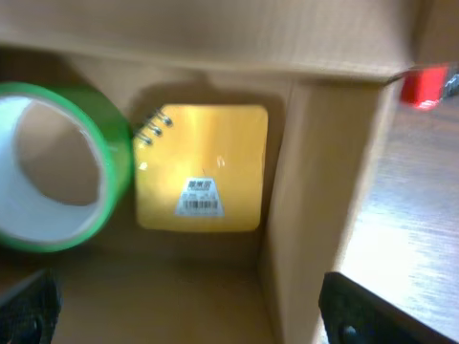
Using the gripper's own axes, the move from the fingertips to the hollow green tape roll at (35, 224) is 9.3 centimetres left, 3.4 centimetres down and 8.2 centimetres forward.
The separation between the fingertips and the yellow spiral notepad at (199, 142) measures 10.4 centimetres.
